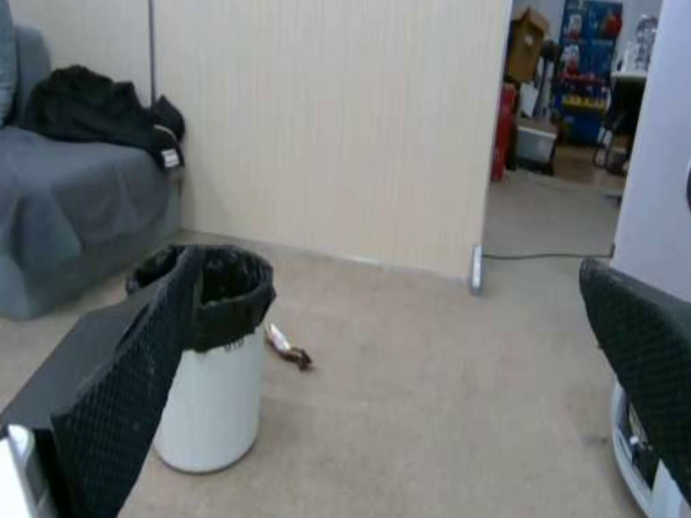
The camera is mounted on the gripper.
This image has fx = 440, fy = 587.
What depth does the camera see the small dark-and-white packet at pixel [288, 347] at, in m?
1.13

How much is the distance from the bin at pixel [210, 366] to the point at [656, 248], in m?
1.50

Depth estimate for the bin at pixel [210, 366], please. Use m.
0.72

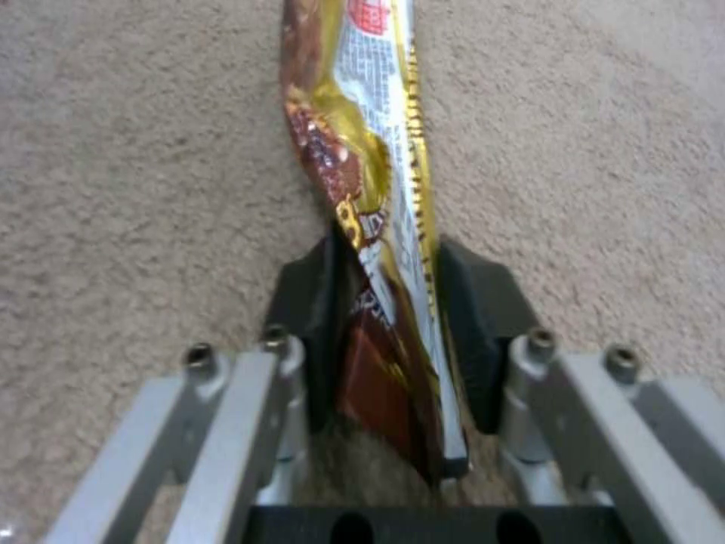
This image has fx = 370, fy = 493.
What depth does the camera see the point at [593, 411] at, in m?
0.06

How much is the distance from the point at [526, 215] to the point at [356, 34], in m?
0.09

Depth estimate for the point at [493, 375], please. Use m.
0.09

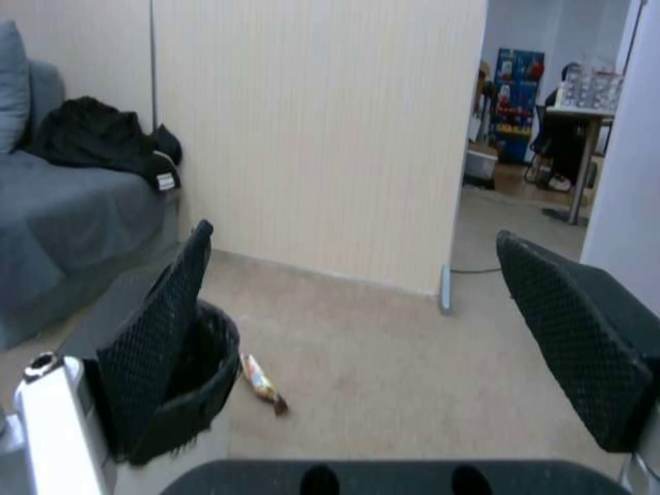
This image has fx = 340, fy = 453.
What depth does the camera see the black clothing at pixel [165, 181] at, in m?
1.34

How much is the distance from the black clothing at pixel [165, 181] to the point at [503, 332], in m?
1.37

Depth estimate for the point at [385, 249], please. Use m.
1.43

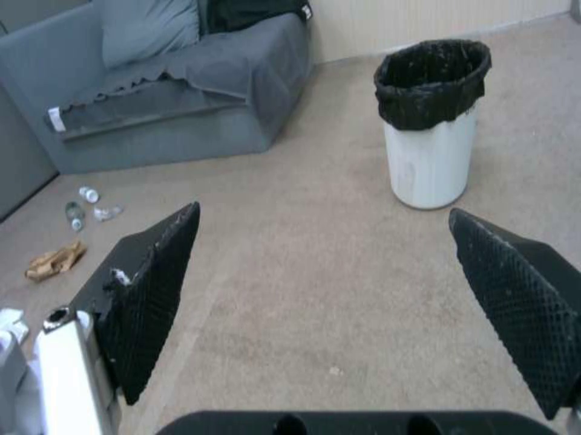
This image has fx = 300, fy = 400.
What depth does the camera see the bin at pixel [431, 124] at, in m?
0.65

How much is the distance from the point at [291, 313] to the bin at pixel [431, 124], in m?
0.44

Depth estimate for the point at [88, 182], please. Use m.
1.56

